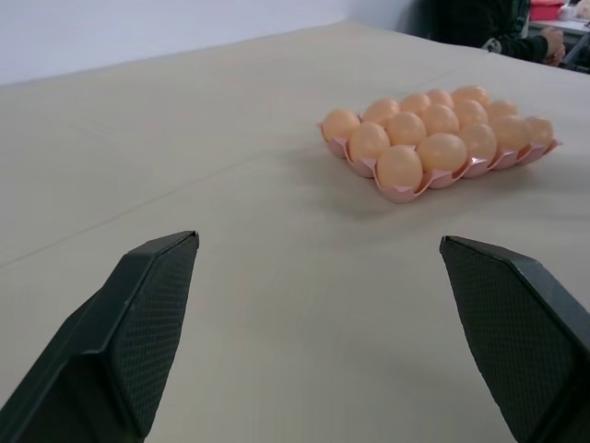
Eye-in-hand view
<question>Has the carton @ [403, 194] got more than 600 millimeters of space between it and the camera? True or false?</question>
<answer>False</answer>
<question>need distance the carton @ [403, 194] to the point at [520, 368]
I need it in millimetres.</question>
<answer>About 242 millimeters</answer>
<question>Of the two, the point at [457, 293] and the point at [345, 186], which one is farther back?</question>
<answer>The point at [345, 186]</answer>
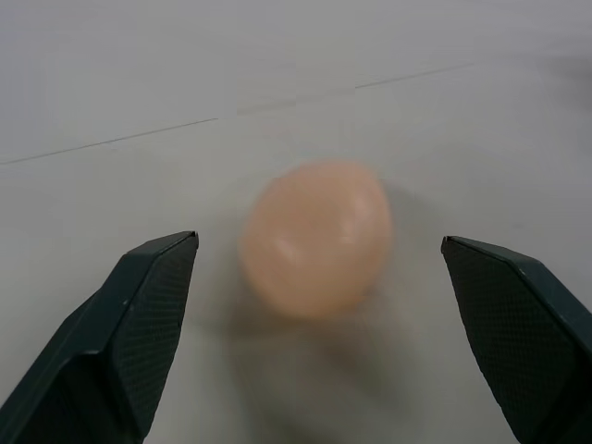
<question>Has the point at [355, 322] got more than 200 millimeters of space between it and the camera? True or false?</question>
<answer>False</answer>
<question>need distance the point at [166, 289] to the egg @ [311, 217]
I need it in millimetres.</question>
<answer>About 44 millimeters</answer>
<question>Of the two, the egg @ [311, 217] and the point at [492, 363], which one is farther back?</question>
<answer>The egg @ [311, 217]</answer>
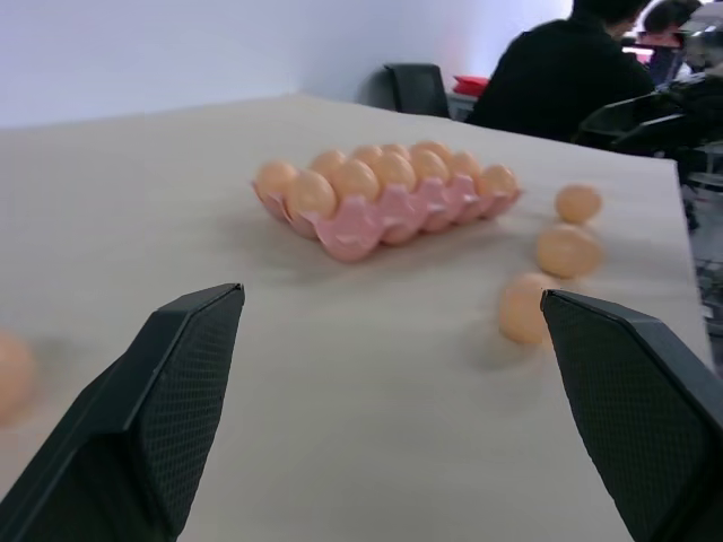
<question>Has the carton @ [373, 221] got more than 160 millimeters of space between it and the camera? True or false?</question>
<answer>True</answer>
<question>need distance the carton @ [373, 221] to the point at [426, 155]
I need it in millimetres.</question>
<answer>About 112 millimeters</answer>
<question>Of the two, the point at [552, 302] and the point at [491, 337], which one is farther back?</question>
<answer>The point at [491, 337]</answer>
